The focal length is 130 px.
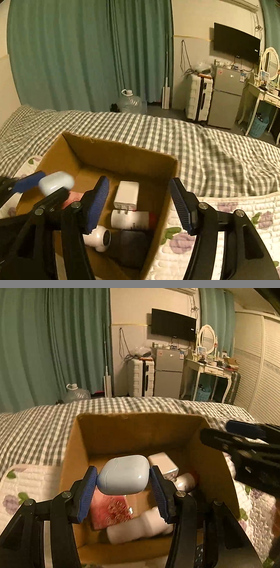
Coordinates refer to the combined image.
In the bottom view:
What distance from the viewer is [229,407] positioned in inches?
19.45

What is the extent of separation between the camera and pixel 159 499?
0.278 ft

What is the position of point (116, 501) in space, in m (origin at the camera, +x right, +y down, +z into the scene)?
(-0.037, 0.121, 0.191)

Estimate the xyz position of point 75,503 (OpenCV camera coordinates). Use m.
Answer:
(-0.037, 0.045, 0.063)

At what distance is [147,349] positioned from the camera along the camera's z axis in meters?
1.476

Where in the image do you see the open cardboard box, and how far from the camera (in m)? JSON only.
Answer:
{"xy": [138, 428], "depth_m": 0.219}

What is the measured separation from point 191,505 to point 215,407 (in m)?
0.535

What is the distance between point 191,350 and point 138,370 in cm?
96.3

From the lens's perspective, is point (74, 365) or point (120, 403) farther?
point (74, 365)

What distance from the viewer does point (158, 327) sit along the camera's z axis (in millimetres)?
1500

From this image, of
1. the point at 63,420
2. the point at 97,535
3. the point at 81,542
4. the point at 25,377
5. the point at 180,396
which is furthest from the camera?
the point at 180,396

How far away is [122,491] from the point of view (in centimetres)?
10.0

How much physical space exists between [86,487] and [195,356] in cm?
213.1

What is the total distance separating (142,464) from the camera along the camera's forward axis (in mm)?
114

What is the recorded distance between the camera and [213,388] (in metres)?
2.154

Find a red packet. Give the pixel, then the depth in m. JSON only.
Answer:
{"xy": [110, 510], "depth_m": 0.181}

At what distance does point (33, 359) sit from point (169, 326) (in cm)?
186.3

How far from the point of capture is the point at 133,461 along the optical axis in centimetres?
11.6

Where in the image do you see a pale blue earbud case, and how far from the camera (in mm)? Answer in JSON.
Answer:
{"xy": [123, 475], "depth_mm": 103}

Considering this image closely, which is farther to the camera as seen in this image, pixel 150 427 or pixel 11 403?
pixel 11 403
